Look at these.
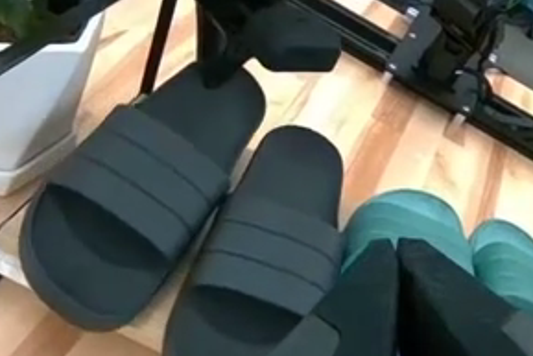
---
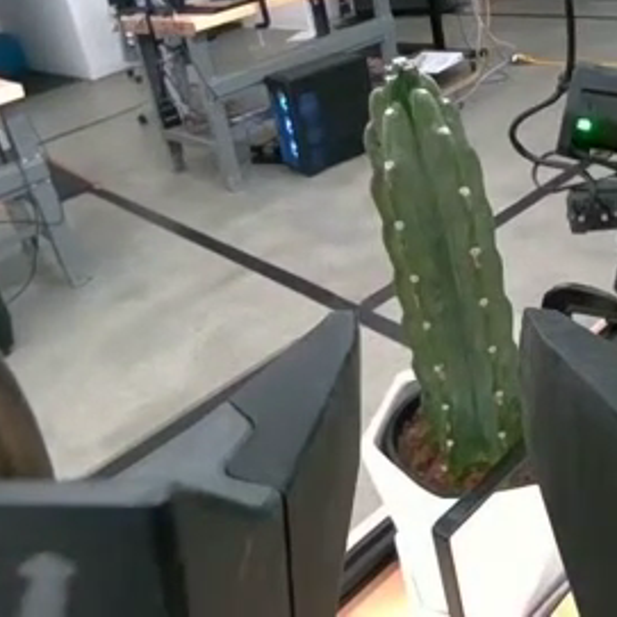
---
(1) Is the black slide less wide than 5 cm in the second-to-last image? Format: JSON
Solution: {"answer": false}
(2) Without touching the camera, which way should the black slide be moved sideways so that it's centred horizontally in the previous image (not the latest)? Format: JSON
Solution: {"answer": "right"}
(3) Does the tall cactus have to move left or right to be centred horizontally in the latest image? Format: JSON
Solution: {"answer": "left"}
